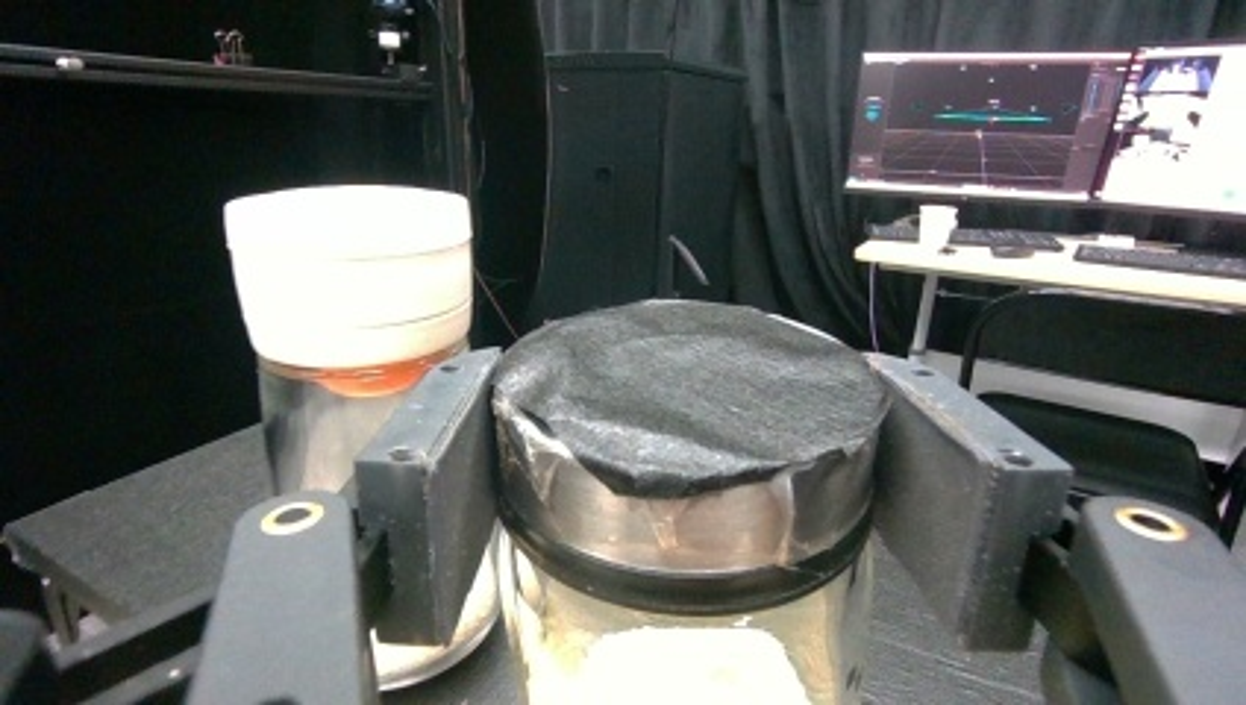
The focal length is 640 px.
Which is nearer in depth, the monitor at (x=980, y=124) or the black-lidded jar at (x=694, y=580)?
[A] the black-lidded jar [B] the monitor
[A]

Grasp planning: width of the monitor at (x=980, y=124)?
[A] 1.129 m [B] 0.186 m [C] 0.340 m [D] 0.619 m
[C]

